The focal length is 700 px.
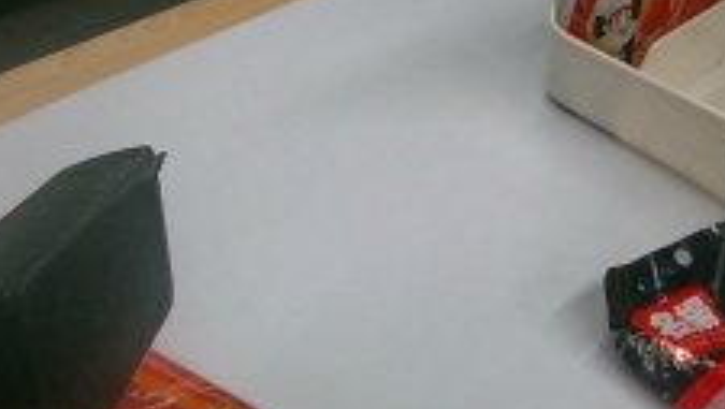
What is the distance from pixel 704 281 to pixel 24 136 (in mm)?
347

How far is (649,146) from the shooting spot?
14.37 inches

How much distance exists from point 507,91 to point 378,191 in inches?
4.71

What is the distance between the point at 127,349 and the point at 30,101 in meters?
0.384

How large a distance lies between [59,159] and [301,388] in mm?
186

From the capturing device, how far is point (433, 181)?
36.2 centimetres

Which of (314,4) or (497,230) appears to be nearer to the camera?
(497,230)

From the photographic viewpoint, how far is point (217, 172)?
364 mm

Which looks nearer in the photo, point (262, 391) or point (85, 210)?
point (85, 210)

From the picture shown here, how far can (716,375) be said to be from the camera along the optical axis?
0.857 ft

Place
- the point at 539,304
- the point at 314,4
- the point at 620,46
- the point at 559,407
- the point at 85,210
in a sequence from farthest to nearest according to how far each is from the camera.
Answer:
1. the point at 314,4
2. the point at 620,46
3. the point at 539,304
4. the point at 559,407
5. the point at 85,210

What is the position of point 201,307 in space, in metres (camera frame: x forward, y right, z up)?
(0.303, -0.068, -0.044)

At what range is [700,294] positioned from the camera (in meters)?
0.296

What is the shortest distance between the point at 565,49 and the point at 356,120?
0.121 m

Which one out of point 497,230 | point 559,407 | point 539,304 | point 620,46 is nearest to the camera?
point 559,407

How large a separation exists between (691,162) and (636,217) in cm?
4.1

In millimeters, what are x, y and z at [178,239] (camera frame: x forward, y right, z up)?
(330, -85, -17)

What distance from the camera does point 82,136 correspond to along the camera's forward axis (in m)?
0.382

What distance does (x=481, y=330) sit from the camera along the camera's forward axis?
29.7 centimetres

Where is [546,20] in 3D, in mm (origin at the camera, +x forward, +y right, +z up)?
(483, 128, 128)

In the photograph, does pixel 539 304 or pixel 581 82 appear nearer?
pixel 539 304

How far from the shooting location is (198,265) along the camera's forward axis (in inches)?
12.58

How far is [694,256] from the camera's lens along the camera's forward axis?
30.9 centimetres
